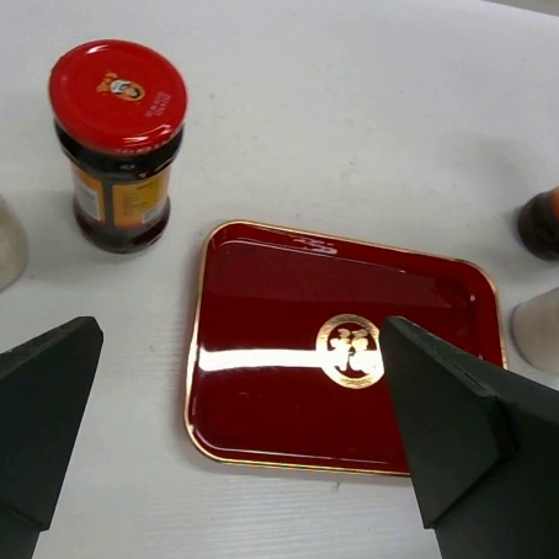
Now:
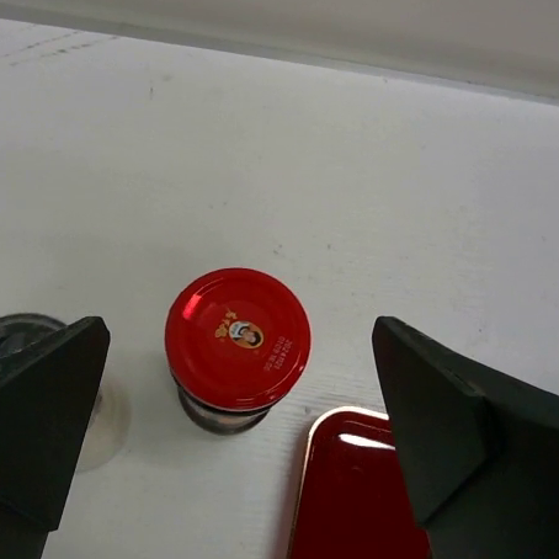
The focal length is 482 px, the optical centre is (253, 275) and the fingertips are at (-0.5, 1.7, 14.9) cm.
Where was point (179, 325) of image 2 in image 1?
[62, 81]
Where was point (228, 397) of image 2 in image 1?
[112, 137]
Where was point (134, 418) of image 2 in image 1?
[33, 247]
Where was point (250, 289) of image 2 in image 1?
[130, 56]
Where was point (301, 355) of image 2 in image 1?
[179, 110]
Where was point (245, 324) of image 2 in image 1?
[125, 82]
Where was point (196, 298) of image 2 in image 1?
[77, 61]
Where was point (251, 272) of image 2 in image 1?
[130, 44]
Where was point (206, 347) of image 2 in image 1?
[88, 98]
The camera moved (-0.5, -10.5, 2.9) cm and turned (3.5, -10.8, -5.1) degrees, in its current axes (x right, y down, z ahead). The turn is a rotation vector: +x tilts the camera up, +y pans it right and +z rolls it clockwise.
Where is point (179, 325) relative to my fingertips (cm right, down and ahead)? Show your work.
Match in image 1: (62, 81)
Lens distortion: small
Corrected for the turn = (62, 81) rotated by (-3.5, 10.8, 5.1) degrees = (179, 112)
Disparity in y = 112 - 325 = -213 px
Pixels from centre = 112 - 275 = -163 px
Depth = (focal length · move down - pixels from centre · move ahead) / disparity = (482 · (-10.5) - (-163) · 2.9) / (-213) = (-5061 - (-472.7)) / (-213) = -4588.3 / (-213) = 21.5 cm
Right of the camera = (x - centre x) · depth / focal length = (179 - 253) · 21.5 / 482 = -3.3 cm
Down from the camera = (y - centre y) · depth / focal length = (325 - 275) · 21.5 / 482 = 2.2 cm
From the fingertips = (right, down, depth) - fingertips = (-3.3, 2.2, 21.5) - (-0.5, 1.7, 14.9) = (-2.8, 0.5, 6.6) cm
Is that point where the fingertips would close? no
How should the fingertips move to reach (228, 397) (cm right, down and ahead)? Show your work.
Match in image 1: (112, 137)
Lens distortion: small
Corrected for the turn = (112, 137) rotated by (-3.5, 10.8, 5.1) degrees = (219, 165)
Disparity in y = 165 - 397 = -232 px
Pixels from centre = 165 - 275 = -110 px
Depth = (focal length · move down - pixels from centre · move ahead) / disparity = (482 · (-10.5) - (-110) · 2.9) / (-232) = (-5061 - (-319)) / (-232) = -4742 / (-232) = 20.4 cm
Right of the camera = (x - centre x) · depth / focal length = (228 - 253) · 20.4 / 482 = -1.1 cm
Down from the camera = (y - centre y) · depth / focal length = (397 - 275) · 20.4 / 482 = 5.2 cm
From the fingertips = (right, down, depth) - fingertips = (-1.1, 5.2, 20.4) - (-0.5, 1.7, 14.9) = (-0.6, 3.5, 5.5) cm
Is that point where the fingertips would close? no
